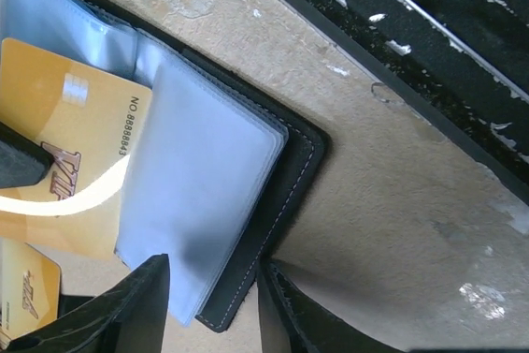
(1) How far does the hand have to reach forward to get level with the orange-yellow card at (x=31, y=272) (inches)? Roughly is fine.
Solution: 2in
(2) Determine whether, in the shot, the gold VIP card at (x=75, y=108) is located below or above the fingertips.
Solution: Above
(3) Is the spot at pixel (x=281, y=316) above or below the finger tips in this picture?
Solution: Below
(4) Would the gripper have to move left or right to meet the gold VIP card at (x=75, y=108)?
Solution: Left
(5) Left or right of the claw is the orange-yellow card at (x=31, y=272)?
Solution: Left
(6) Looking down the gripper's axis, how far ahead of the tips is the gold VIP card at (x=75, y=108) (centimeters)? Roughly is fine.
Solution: 4cm
